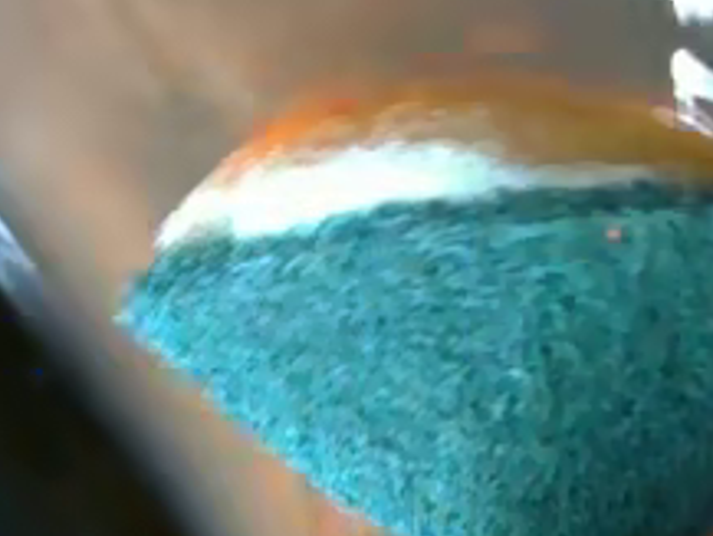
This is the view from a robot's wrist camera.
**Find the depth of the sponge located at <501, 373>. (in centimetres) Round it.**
8 cm

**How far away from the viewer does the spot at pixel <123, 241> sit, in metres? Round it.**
0.12 m

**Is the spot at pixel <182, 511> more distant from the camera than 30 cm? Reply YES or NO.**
NO

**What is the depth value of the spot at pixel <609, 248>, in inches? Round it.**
3 in

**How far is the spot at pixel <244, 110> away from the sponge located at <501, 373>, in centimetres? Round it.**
4 cm

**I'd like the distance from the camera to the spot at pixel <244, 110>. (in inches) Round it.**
4 in

